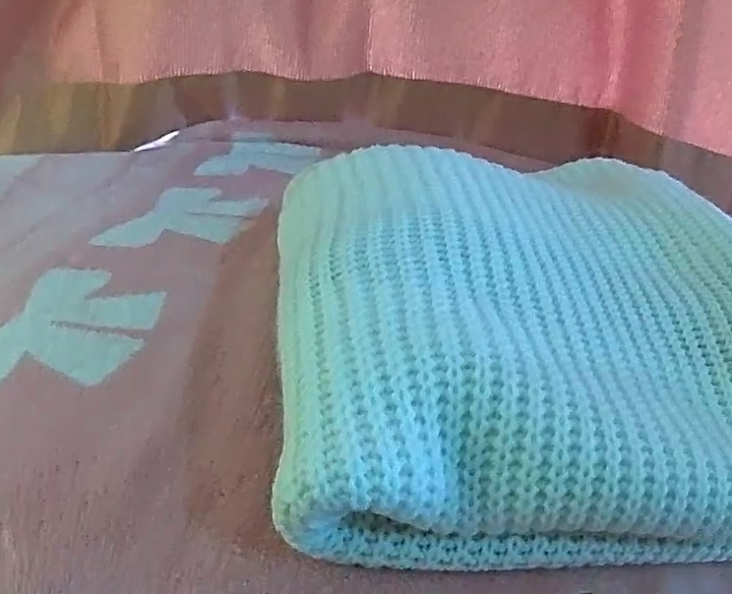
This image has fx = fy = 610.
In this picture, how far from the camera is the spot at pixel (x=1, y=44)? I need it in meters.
0.425 m
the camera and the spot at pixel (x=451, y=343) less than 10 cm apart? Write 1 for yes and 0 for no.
0
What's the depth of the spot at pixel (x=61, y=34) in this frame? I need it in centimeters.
45.0 cm
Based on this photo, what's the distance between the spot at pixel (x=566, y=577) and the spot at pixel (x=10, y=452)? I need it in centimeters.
19.7 cm
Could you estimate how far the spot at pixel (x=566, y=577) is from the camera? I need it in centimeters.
16.6 cm
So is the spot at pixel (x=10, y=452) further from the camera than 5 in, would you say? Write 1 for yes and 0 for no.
1
